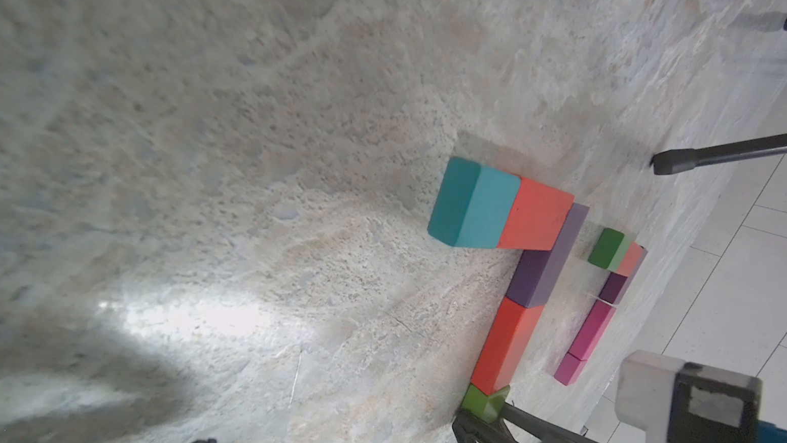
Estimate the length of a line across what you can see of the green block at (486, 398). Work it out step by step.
Physical size ≈ 2.6 cm
Opposite edges: (466, 391), (502, 405)
Apparent size = √((502 − 466)² + (405 − 391)²) = 39 px
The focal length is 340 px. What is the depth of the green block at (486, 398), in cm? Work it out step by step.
Depth = focal length × physical size ÷ apparent size = 340 × 2.6 ÷ 39 = 22.7 cm
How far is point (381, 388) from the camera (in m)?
0.160
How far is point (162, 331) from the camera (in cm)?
8.6
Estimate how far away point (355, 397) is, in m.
0.150
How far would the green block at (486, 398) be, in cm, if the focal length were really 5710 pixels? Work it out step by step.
Depth = focal length × physical size ÷ apparent size = 5710 × 2.6 ÷ 39 = 380.7 cm
